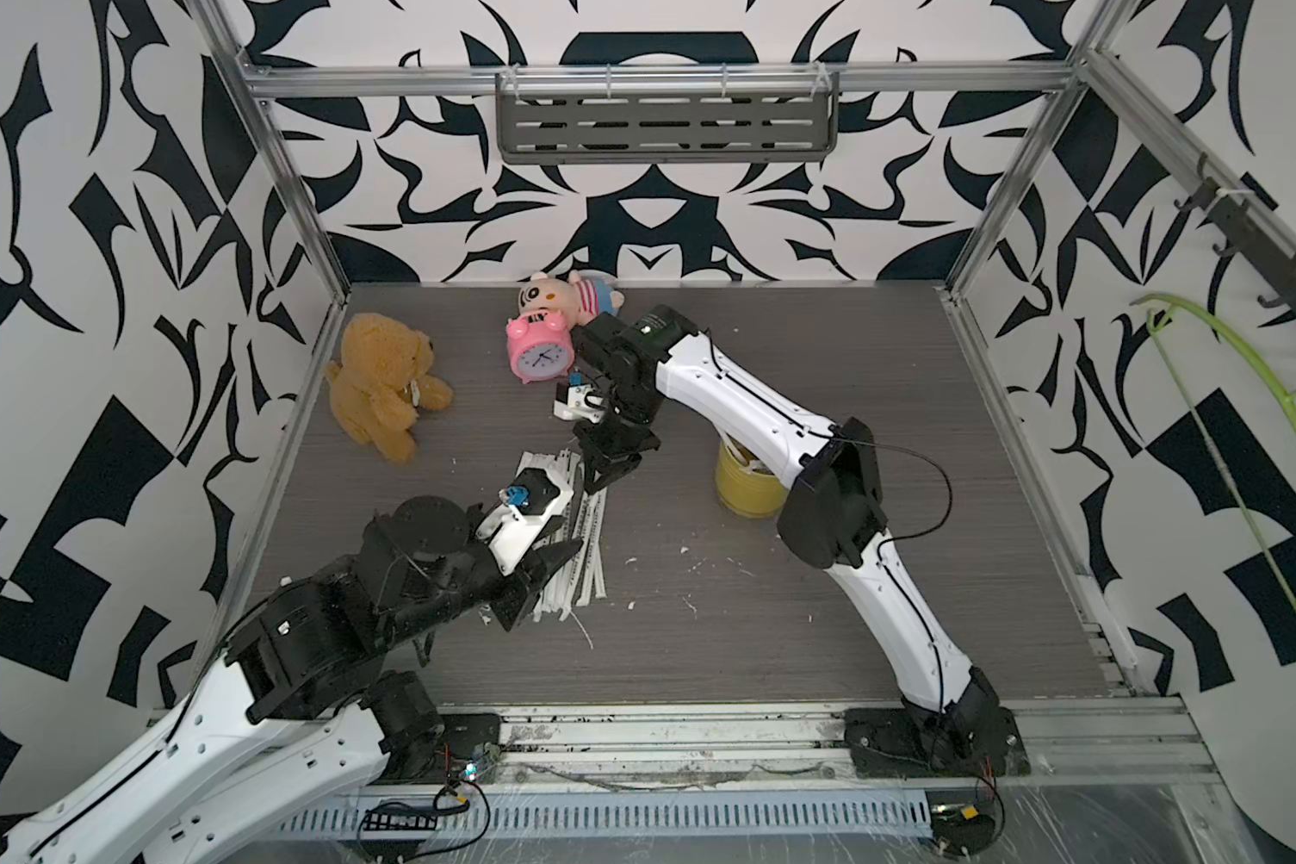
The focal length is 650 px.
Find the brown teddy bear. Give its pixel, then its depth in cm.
(381, 380), 88.1 cm
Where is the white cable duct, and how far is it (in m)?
(487, 812), 0.693 m
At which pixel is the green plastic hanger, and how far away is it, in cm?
(1154, 316), 80.3 cm
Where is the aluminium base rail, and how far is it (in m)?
(1156, 745), 0.777 m
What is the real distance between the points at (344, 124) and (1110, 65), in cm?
110.6
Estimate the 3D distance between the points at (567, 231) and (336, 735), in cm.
82.5
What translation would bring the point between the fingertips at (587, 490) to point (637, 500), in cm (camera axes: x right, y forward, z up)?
6.7, 11.2, -3.8
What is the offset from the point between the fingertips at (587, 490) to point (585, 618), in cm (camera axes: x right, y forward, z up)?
-0.4, 0.7, -16.9
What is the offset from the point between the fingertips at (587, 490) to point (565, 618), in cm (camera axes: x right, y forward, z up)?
-2.9, 0.3, -16.8
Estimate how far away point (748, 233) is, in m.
1.182
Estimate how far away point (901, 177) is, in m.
1.101
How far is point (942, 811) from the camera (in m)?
0.738
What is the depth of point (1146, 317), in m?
0.808
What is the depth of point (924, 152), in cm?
106.5
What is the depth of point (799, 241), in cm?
121.1
